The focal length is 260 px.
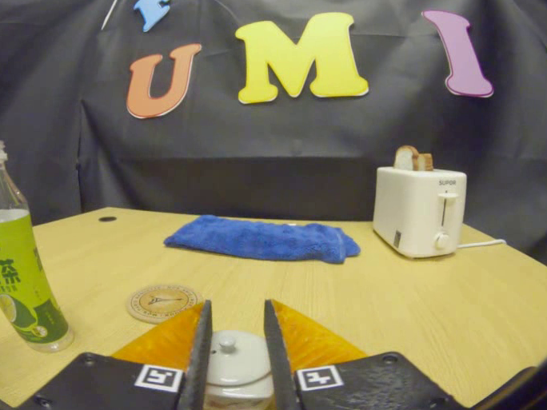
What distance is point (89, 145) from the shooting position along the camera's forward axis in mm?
837

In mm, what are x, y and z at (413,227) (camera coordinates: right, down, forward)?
(246, 42, 410)

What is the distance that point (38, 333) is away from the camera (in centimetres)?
13.4

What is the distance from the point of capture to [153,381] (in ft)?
0.187

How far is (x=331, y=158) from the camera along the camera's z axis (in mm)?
647

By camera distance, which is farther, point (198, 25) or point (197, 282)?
point (198, 25)

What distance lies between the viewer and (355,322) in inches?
10.17

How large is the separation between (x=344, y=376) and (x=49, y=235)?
741 mm

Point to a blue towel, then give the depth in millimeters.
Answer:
(262, 238), 520 millimeters

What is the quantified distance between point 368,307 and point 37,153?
1.099 meters

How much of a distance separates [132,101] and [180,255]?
0.699 metres

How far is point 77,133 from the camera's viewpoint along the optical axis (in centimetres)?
80.9

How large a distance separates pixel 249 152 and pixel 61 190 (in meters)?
0.760

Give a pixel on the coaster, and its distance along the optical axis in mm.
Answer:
(163, 302), 280 mm

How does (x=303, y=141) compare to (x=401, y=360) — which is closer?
(x=401, y=360)

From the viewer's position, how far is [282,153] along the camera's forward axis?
678mm

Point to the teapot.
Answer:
[239,375]

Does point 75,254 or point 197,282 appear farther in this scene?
point 75,254

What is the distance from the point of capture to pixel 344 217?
69.4cm

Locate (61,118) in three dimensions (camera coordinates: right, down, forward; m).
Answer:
(-0.801, -0.394, 0.721)
